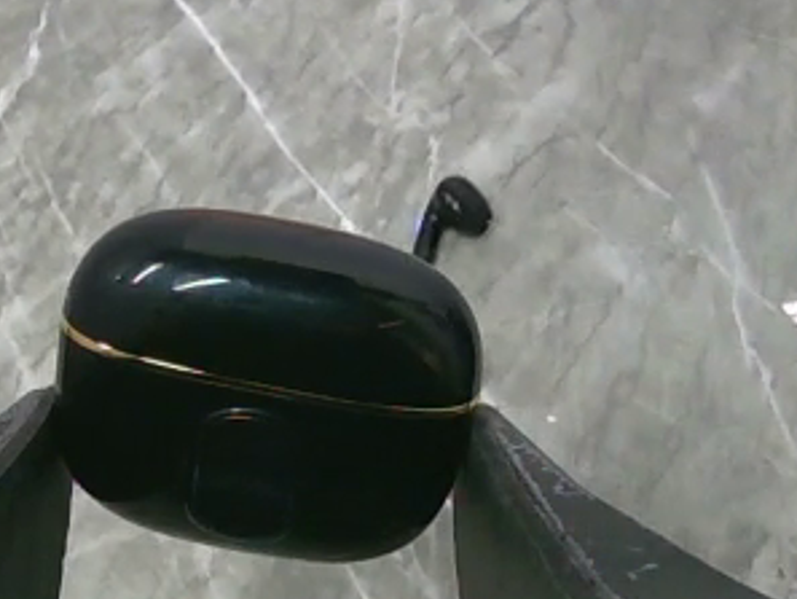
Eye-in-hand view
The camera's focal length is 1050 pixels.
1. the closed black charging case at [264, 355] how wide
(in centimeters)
5.2 cm.
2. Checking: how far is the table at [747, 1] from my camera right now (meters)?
0.335 m.
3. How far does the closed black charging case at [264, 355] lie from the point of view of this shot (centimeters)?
12.4 cm.
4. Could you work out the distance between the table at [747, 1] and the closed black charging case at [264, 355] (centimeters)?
27.6 cm.
